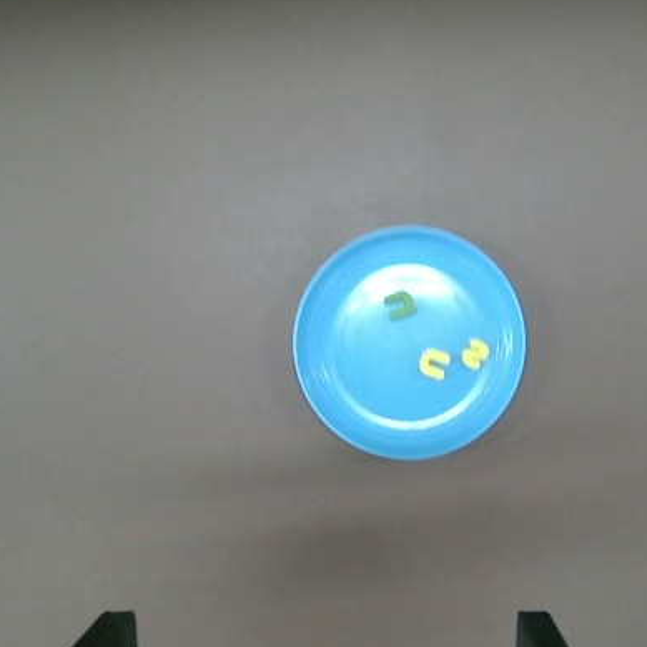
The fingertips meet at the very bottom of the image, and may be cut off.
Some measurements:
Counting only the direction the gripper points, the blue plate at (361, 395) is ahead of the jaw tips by 0.406 m.
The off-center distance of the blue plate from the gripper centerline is 0.003 m to the right.
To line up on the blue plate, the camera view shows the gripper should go up.
